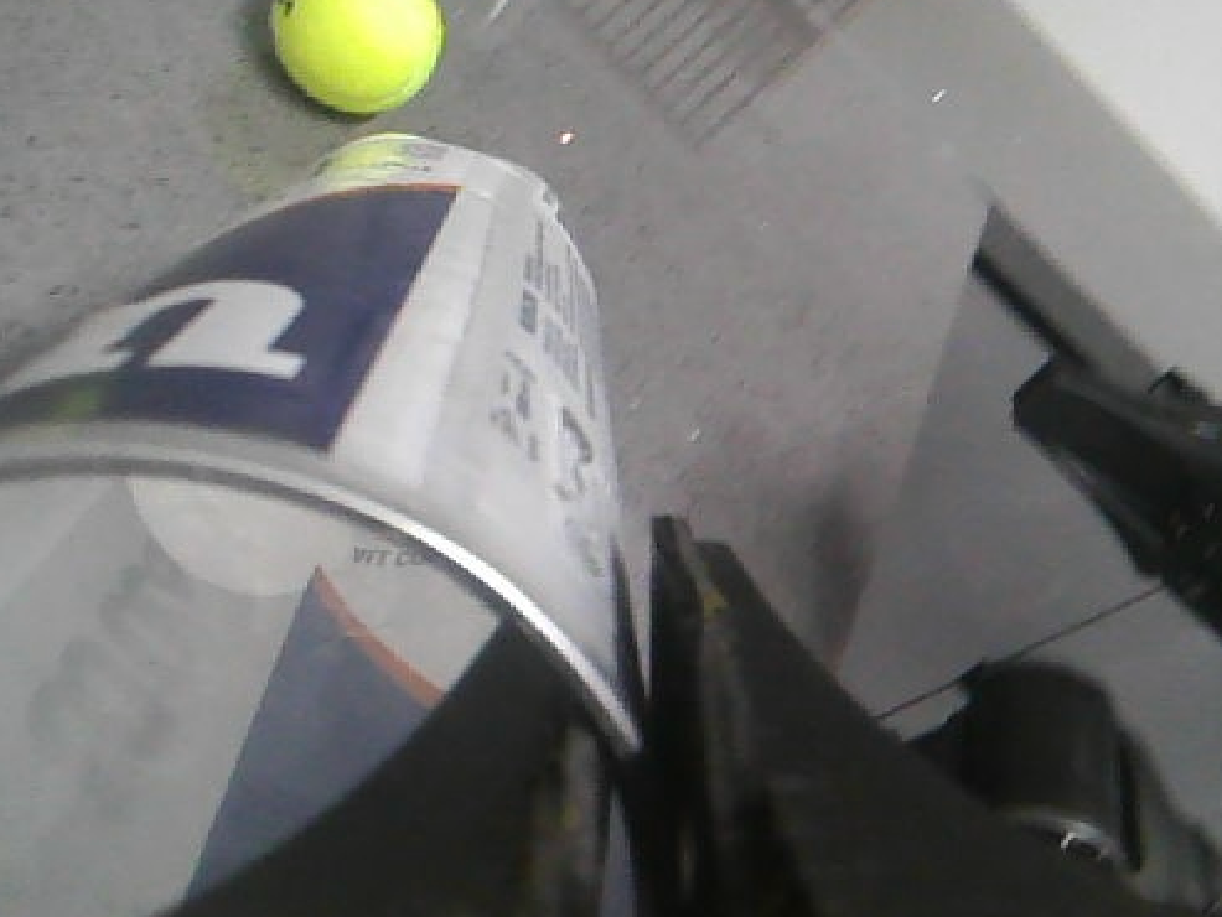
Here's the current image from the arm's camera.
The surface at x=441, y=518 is 241mm above the table.
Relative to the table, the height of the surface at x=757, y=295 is 0mm.
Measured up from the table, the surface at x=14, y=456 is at 229mm.
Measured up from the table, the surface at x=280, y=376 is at 233mm.
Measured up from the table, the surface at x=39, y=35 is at 0mm.
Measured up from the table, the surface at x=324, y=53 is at 24mm.
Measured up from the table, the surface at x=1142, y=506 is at 158mm.
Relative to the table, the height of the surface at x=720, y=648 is 247mm.
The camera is 309mm above the table.
